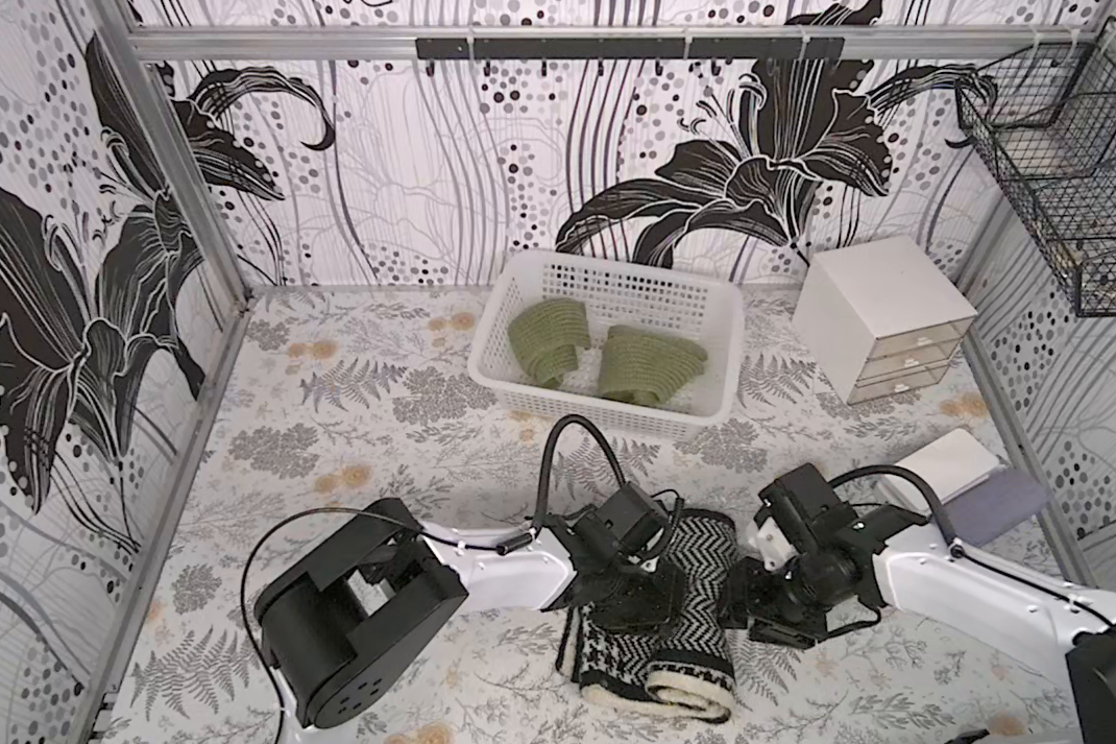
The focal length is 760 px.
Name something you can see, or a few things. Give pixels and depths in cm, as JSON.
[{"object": "white plastic laundry basket", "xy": [665, 343], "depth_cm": 105.3}, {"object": "white mini drawer cabinet", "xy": [880, 318], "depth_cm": 99.9}]
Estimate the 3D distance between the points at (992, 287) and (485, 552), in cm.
101.8
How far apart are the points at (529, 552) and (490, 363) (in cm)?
46.1
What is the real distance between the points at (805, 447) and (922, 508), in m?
0.168
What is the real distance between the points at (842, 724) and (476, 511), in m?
0.486
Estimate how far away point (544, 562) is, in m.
0.632
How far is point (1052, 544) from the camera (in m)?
0.970
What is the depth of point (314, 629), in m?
0.496
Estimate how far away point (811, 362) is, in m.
1.137
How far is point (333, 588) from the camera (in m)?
0.519
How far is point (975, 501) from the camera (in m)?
0.963
